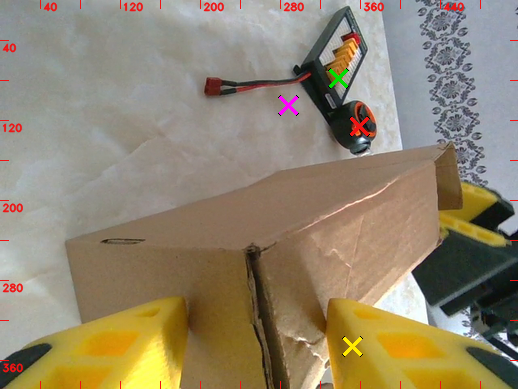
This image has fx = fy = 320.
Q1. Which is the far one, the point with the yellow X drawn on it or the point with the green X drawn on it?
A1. the point with the green X drawn on it

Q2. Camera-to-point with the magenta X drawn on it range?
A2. 334 mm

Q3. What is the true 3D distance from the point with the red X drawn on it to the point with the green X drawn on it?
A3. 62 mm

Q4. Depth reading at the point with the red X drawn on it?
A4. 363 mm

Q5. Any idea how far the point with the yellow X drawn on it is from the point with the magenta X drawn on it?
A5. 295 mm

